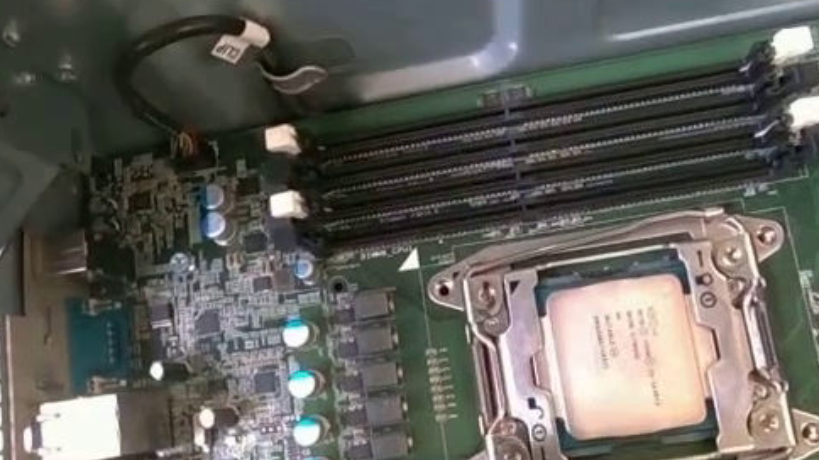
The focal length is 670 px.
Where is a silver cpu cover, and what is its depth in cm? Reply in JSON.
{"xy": [620, 357], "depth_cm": 18.3}
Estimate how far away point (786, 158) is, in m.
0.187
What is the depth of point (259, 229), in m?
0.211
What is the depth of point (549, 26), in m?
0.184
